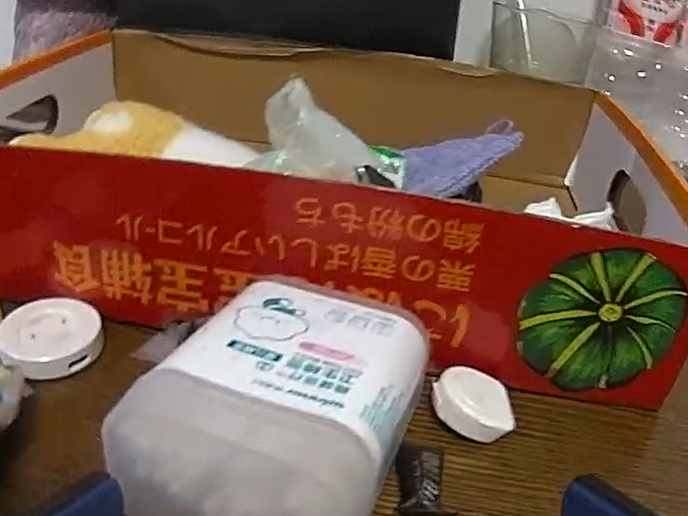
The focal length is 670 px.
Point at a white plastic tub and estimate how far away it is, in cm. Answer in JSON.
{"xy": [270, 420], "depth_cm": 16.0}
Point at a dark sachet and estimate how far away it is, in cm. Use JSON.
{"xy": [422, 477], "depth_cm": 19.6}
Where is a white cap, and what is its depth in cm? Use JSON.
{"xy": [472, 403], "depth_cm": 21.7}
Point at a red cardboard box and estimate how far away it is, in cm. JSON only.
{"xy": [251, 246], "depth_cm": 22.6}
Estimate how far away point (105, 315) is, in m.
0.254
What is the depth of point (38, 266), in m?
0.244
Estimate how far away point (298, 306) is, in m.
0.202
